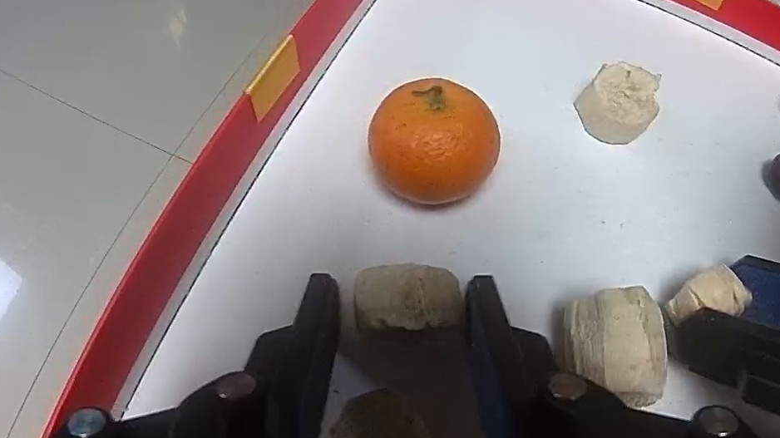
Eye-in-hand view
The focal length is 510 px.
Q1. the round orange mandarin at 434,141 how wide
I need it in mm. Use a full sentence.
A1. Measured across, the round orange mandarin at 434,141 comes to 35 millimetres.

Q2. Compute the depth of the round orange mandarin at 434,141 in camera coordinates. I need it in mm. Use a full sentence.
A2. Seen from the camera, the round orange mandarin at 434,141 lies at a depth of 127 millimetres.

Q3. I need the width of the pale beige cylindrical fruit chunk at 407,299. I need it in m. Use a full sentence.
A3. The pale beige cylindrical fruit chunk at 407,299 is approximately 0.015 metres in width.

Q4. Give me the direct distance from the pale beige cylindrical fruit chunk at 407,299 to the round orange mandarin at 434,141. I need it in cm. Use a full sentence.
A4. From the pale beige cylindrical fruit chunk at 407,299 to the round orange mandarin at 434,141 it is 4.0 centimetres.

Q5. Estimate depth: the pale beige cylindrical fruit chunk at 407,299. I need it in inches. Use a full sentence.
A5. The depth of the pale beige cylindrical fruit chunk at 407,299 is 4.3 inches.

